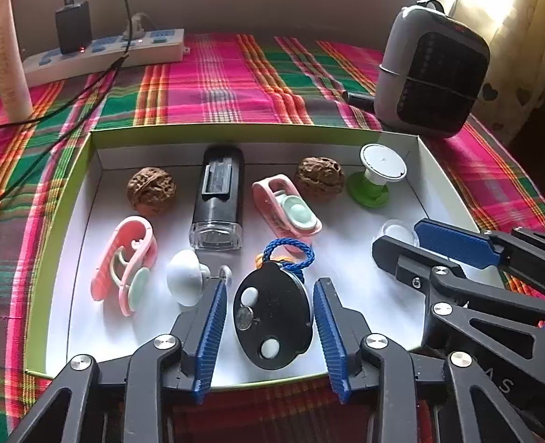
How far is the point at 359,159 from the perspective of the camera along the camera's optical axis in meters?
0.211

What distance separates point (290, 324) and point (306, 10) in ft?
1.759

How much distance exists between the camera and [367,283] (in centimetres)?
15.8

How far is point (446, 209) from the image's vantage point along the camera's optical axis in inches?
7.01

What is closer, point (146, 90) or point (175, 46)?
point (146, 90)

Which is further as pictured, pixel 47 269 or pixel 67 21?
pixel 67 21

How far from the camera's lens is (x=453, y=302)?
0.093 meters

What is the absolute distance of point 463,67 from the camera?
0.201 m

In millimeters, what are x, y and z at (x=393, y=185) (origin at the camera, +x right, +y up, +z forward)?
(96, 28, 212)

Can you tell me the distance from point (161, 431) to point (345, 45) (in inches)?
22.35

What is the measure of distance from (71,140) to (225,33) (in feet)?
1.177

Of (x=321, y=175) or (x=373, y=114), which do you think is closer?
(x=321, y=175)

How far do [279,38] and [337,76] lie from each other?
15.5 cm

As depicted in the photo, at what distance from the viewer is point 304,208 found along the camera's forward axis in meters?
0.154

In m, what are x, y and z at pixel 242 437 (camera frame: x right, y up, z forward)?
(-0.013, -0.096, 0.101)

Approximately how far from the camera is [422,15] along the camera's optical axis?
0.177 meters

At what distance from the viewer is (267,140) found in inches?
7.30

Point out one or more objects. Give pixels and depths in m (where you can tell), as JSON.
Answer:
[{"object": "white knob", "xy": [185, 277], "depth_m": 0.122}, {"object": "green-and-white spool", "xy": [377, 176], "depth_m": 0.177}, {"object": "power strip", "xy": [106, 54], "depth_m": 0.262}, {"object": "black disc", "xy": [272, 316], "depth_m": 0.110}, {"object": "shallow white box", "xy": [82, 195], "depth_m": 0.142}, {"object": "cream tube", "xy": [8, 54]}]
